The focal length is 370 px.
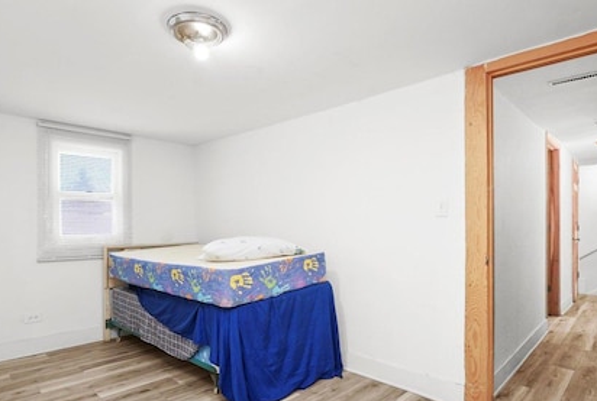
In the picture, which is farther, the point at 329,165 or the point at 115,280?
the point at 115,280

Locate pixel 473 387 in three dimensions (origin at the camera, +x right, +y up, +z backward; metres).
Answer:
(1.11, -1.20, -2.29)

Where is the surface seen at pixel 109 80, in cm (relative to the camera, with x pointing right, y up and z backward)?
(-133, 83, -263)

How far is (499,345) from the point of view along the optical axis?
281 centimetres

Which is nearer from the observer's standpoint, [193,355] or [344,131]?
[193,355]

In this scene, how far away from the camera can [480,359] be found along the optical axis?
227 centimetres

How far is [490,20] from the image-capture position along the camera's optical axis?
1.95 meters

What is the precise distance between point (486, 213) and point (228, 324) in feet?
5.87

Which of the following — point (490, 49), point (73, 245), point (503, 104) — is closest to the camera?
point (490, 49)

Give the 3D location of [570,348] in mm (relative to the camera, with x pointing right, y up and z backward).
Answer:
(2638, -1448, -3528)

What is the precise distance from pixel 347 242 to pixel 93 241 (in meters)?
2.70

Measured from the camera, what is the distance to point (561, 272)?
4875 millimetres

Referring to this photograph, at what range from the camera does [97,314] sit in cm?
377

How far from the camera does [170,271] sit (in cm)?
280

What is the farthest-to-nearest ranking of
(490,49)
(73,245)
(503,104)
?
(73,245) → (503,104) → (490,49)

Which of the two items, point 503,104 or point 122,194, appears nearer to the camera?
point 503,104

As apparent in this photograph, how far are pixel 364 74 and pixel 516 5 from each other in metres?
0.96

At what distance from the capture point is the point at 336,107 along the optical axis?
10.7 ft

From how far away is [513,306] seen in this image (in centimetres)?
315

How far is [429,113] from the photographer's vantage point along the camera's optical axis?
8.74ft

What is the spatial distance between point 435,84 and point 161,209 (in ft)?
10.9

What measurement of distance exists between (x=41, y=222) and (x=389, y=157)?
10.7 feet

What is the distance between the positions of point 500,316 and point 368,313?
102 cm
